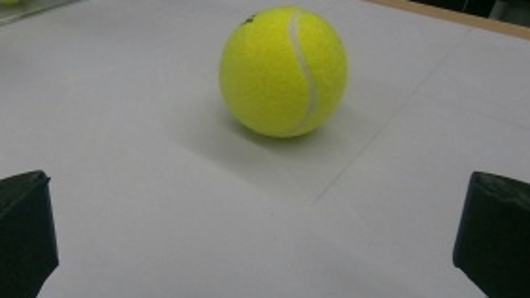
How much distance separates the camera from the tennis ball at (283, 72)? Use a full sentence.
The z-distance from the camera to the tennis ball at (283, 72) is 18.5 centimetres.
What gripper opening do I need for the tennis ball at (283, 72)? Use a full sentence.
To fit around the tennis ball at (283, 72), the fingers should spread 6.1 centimetres.
